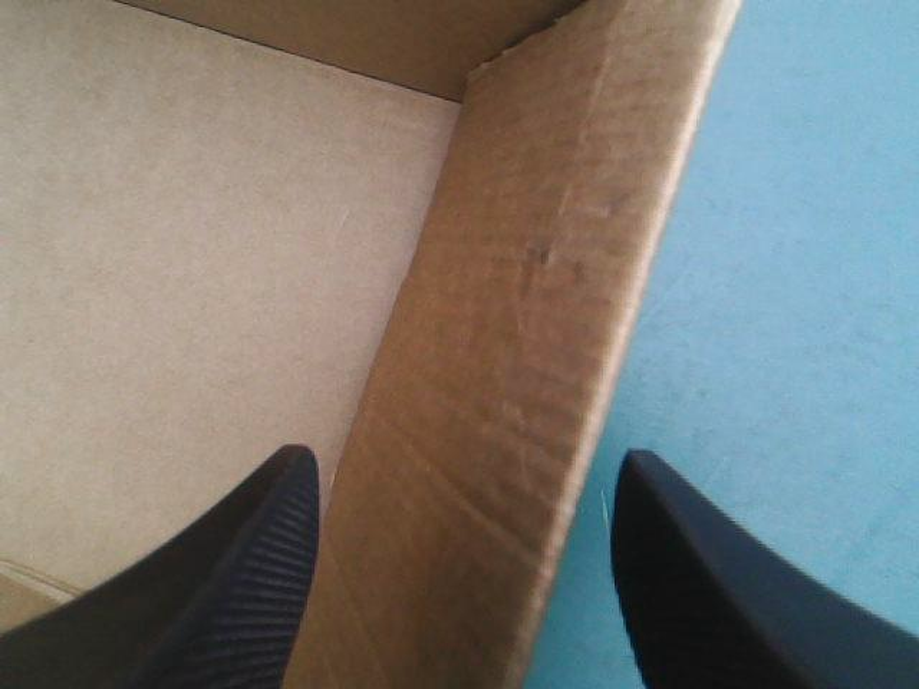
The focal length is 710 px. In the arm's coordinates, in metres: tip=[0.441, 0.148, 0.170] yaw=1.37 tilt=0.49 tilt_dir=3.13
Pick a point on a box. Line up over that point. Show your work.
Box: pixel (244, 273)
Where the gripper would land: (489, 456)
Gap right in the image ≈ -0.076 m
Gap up in the image ≈ 0.053 m
Image right, in the arm's axes = (cos(yaw), sin(yaw)) = (cos(1.37), sin(1.37)) = (0.199, 0.980)
Image up, in the arm's axes = (-sin(yaw), cos(yaw)) = (-0.980, 0.199)
Move = gap right × image right + gap up × image up = -0.076 × (0.199, 0.980) + 0.053 × (-0.980, 0.199) = (-0.067, -0.064) m
New position = tip + move = (0.441, 0.148) + (-0.067, -0.064) = (0.374, 0.084) m
Distance to move = √((-0.067)² + (-0.064)²) = 0.093 m
Already lined up (within 0.02 m)? 0.093 ≥ 0.02, so no
